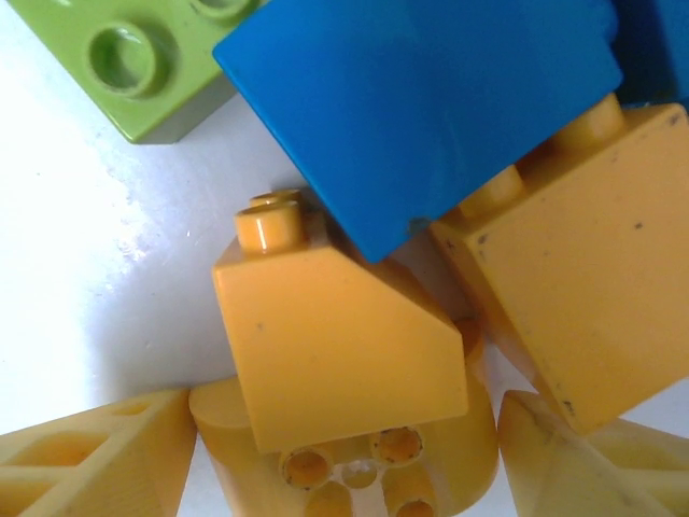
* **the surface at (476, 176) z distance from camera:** 51mm
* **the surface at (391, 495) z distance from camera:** 73mm
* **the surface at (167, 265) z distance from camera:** 83mm
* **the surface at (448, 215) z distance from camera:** 61mm
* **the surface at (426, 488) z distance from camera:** 73mm
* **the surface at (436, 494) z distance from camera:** 75mm
